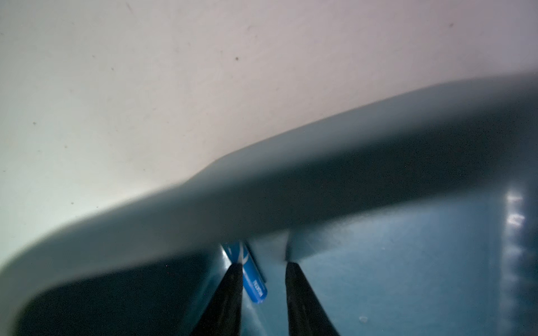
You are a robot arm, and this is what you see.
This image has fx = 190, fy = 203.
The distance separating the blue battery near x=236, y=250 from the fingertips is 0.7 inches.
